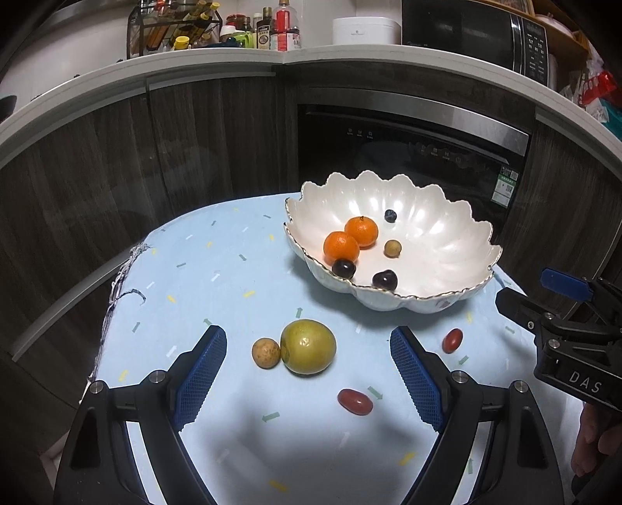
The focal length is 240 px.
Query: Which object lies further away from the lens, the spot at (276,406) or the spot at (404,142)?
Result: the spot at (404,142)
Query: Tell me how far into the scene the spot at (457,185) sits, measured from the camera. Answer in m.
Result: approximately 0.424 meters
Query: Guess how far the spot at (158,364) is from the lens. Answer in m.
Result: approximately 0.189 meters
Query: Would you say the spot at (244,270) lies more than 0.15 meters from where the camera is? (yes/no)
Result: yes
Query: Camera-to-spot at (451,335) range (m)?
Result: approximately 0.201 meters
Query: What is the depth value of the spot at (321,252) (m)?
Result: approximately 0.304 meters
